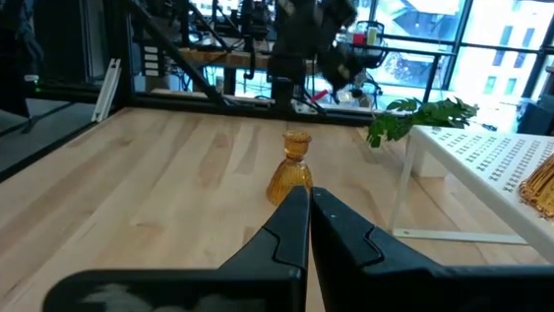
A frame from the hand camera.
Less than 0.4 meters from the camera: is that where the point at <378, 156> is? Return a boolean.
False
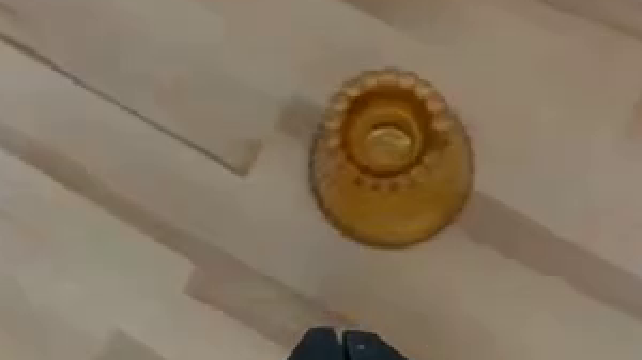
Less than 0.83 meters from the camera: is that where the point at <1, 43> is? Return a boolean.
True
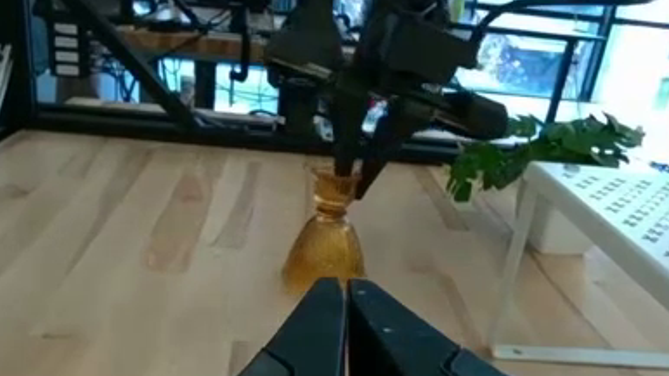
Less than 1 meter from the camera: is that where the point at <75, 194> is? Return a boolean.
True
